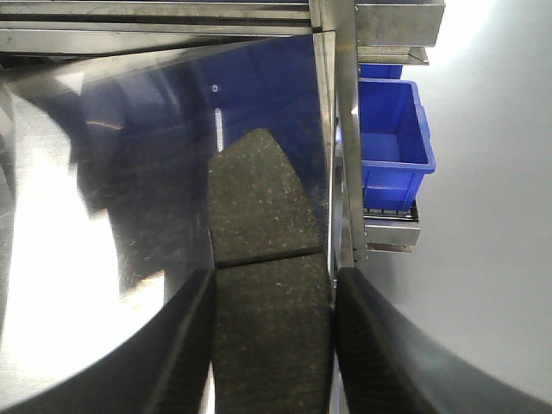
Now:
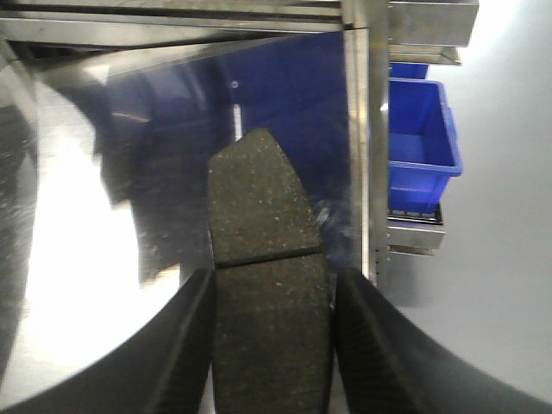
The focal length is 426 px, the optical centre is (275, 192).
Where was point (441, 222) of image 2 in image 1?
[416, 219]
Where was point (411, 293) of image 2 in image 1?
[391, 290]
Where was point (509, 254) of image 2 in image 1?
[483, 248]
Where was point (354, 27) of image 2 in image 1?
[322, 30]
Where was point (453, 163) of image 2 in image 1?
[426, 160]
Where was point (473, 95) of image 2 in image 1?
[446, 94]
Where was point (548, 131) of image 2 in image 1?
[518, 128]
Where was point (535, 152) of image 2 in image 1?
[506, 148]
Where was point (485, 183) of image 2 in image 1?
[459, 179]
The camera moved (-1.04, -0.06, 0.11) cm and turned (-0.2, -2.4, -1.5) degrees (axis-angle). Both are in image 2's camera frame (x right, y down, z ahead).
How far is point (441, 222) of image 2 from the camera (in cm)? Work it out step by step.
In image 1: (416, 219)
Lens distortion: small
With the camera's turn undone = (416, 219) rotated by (0.2, 2.4, 1.5) degrees = (435, 222)
Disparity in x = 435 - 441 = -6 px, too small to triangulate
Depth by eye ~ 111.8 cm
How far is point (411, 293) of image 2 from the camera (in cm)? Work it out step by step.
In image 1: (391, 290)
Lens distortion: small
With the camera's turn undone = (391, 290) rotated by (0.2, 2.4, 1.5) degrees = (408, 293)
Disparity in x = 408 - 411 = -3 px, too small to triangulate
Depth by eye ~ 115.7 cm
